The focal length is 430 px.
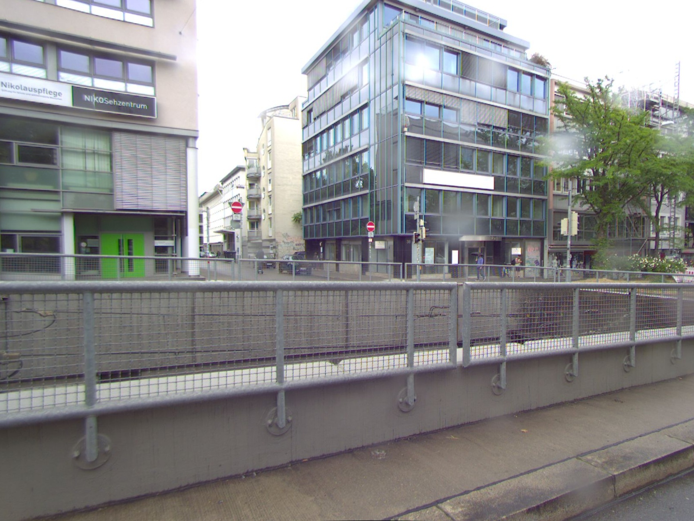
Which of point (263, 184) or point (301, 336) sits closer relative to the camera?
point (301, 336)

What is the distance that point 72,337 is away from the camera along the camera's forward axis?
9.13m

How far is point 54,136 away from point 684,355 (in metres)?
22.8

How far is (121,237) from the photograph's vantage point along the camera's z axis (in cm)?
2167

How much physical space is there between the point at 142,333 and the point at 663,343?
9.65 m

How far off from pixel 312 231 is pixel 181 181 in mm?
19500

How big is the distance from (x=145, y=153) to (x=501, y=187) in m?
23.6

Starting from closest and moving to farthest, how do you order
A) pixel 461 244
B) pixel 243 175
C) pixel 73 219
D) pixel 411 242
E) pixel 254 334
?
pixel 254 334, pixel 73 219, pixel 411 242, pixel 461 244, pixel 243 175

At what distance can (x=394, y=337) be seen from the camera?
1265 centimetres

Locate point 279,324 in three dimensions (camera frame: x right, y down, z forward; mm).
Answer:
(-1690, 1561, 11015)

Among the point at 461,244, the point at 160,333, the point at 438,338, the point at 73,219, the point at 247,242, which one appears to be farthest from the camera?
the point at 247,242

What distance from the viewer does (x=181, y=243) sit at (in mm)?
25076

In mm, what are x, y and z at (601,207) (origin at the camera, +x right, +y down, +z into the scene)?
(17650, -3530, 28484)

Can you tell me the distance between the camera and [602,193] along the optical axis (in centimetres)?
2943

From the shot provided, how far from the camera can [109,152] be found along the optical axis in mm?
20297

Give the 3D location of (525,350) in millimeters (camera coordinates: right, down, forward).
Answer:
(6601, 3202, 15378)

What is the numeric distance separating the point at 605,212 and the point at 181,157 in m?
26.8

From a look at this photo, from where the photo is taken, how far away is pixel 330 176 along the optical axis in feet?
118

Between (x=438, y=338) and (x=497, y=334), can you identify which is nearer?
(x=438, y=338)

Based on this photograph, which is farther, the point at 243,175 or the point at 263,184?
the point at 243,175

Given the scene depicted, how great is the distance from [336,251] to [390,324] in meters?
24.2

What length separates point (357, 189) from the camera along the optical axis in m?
31.8

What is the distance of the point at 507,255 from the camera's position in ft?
113
